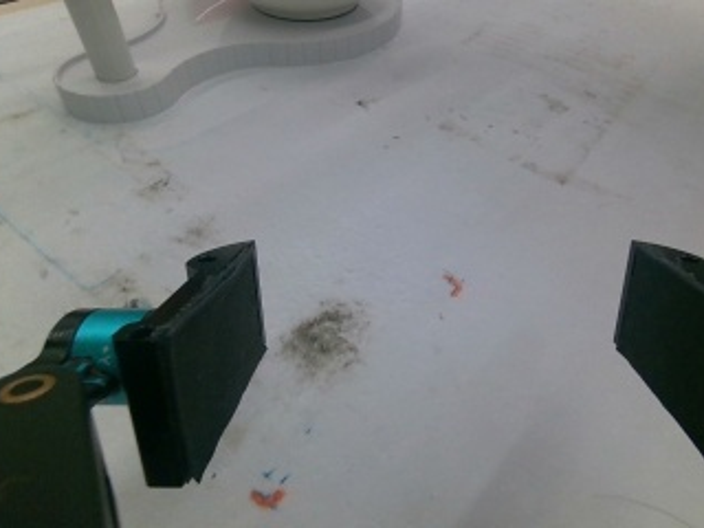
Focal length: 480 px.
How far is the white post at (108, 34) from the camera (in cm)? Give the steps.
True size ≈ 1.9 cm
Edges: (85, 45), (121, 29)
Size in the image = √((121 - 85)² + (45 - 29)²) = 39 px
Depth = focal length × true size / size in the image = 480 × 1.9 / 39 = 23.4 cm
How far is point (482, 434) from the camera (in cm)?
14.9
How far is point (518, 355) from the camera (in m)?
0.169
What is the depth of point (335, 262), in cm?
19.1
